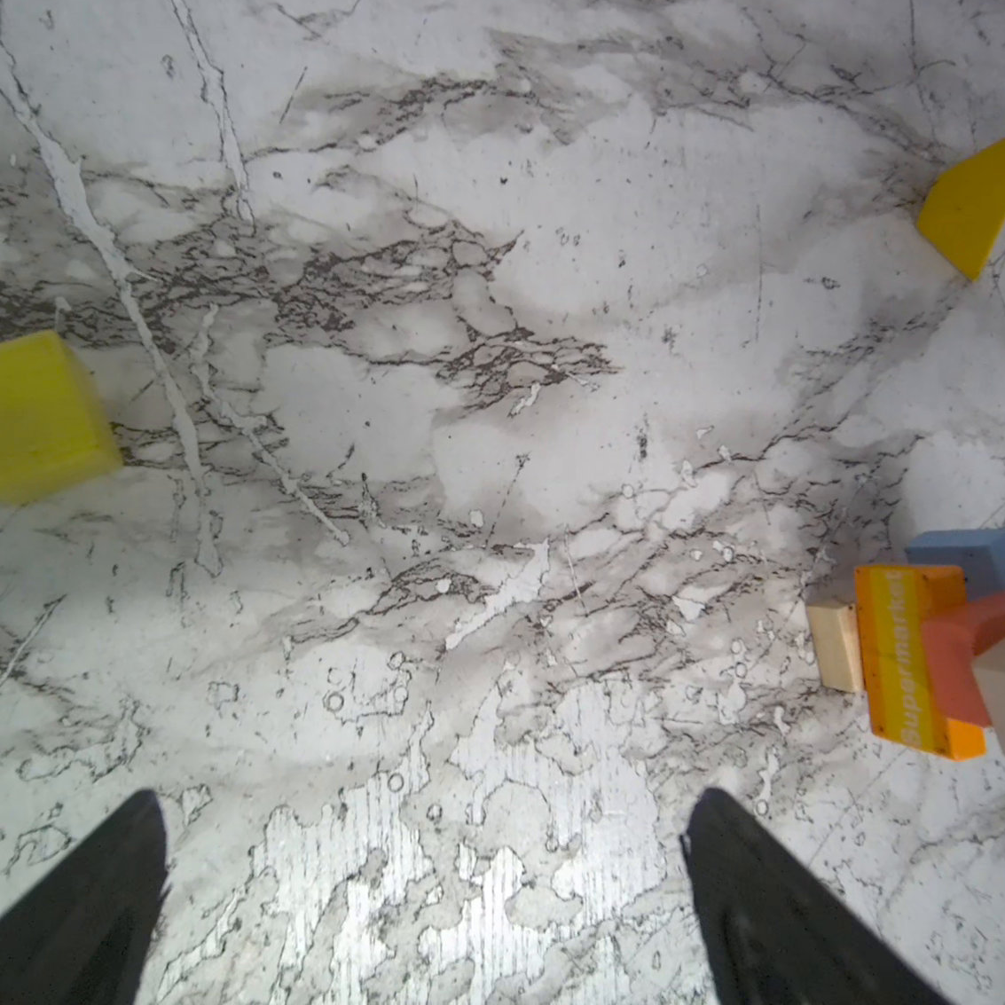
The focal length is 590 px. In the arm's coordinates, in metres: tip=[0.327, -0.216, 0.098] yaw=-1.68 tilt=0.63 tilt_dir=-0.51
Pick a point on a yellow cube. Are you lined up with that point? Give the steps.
Yellow cube: at (21, 416)
Going straight down, the gripper lands at: (332, 698)
Gap right in the image ≈ -0.079 m
Gap up in the image ≈ 0.071 m
Image right, in the arm's axes = (cos(yaw), sin(yaw)) = (cos(-1.68), sin(-1.68)) = (-0.109, -0.994)
Image up, in the arm's axes = (-sin(yaw), cos(yaw)) = (0.994, -0.109)
Move = gap right * image right + gap up * image up = -0.079 * (-0.109, -0.994) + 0.071 * (0.994, -0.109) = (0.079, 0.071) m
Target = tip + move = (0.327, -0.216) + (0.079, 0.071) = (0.406, -0.145) m
Length of the move = sqrt(0.079^2 + 0.071^2) = 0.106 m
Lined up (within 0.02 m)? 0.106 >= 0.02, so no
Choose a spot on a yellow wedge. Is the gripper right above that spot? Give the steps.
Yellow wedge: at (979, 199)
Going straight down, the gripper lands at: (332, 698)
Gap right in the image ≈ 0.257 m
Gap up in the image ≈ 0.177 m
Image right, in the arm's axes = (cos(yaw), sin(yaw)) = (cos(-1.68), sin(-1.68)) = (-0.109, -0.994)
Image up, in the arm's axes = (-sin(yaw), cos(yaw)) = (0.994, -0.109)
Move = gap right * image right + gap up * image up = 0.257 * (-0.109, -0.994) + 0.177 * (0.994, -0.109) = (0.148, -0.275) m
Target = tip + move = (0.327, -0.216) + (0.148, -0.275) = (0.475, -0.491) m
Length of the move = sqrt(0.148^2 + (-0.275)^2) = 0.312 m
Lined up (within 0.02 m)? 0.312 >= 0.02, so no
